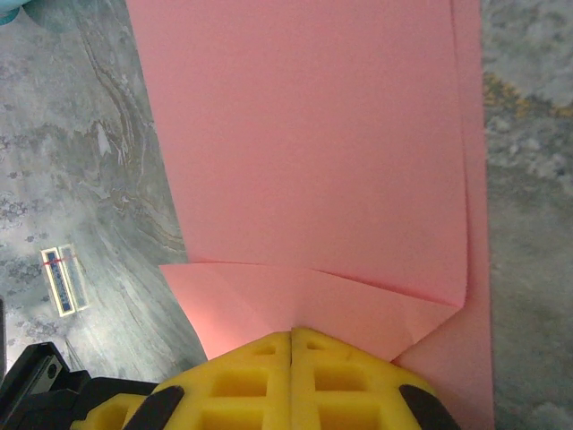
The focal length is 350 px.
How far are the gripper fingertips from the paper near (313, 134)? Answer in a sentence.
I'd put it at 5.6 centimetres.
